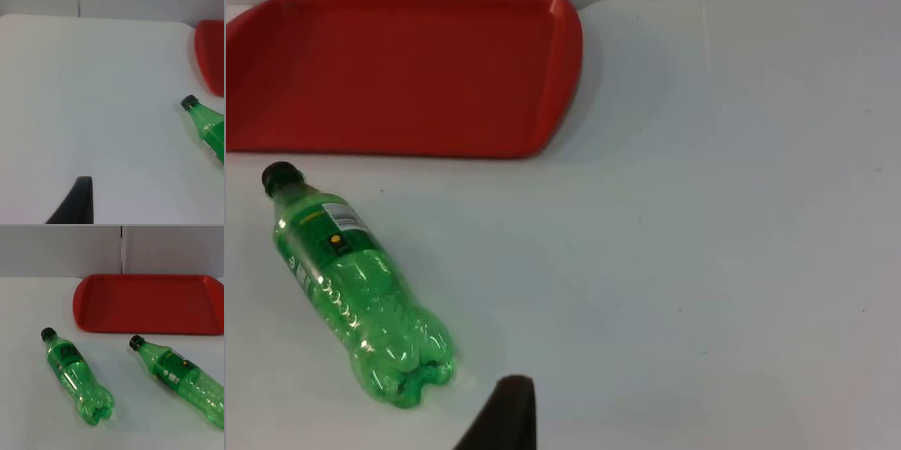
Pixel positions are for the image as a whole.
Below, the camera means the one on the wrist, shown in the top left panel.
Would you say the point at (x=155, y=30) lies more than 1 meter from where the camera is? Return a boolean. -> false
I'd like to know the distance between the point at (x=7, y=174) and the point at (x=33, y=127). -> 0.101 meters
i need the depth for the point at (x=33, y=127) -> 0.540 meters
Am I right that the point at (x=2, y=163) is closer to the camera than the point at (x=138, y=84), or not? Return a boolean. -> true
